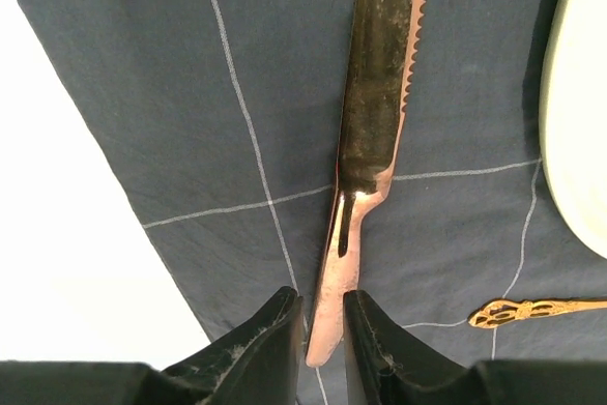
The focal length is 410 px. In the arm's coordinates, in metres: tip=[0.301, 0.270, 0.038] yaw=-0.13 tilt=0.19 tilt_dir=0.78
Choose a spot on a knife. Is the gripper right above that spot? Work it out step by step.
Knife: pixel (387, 22)
Going straight down, the gripper lands at: (319, 272)
Offset right in the picture ≈ 0.019 m
Offset up in the picture ≈ 0.087 m
Picture right, in the arm's axes = (cos(yaw), sin(yaw)) = (cos(-0.13), sin(-0.13)) = (0.992, -0.130)
Picture up, in the arm's axes = (-sin(yaw), cos(yaw)) = (0.130, 0.992)
Move = offset right · picture right + offset up · picture up = 0.019 · (0.992, -0.130) + 0.087 · (0.130, 0.992) = (0.030, 0.084) m
Goal = tip + move = (0.301, 0.270) + (0.030, 0.084) = (0.331, 0.354) m
Distance to move = √(0.030² + 0.084²) = 0.089 m
Lined up (within 0.02 m)? 0.089 ≥ 0.02, so no
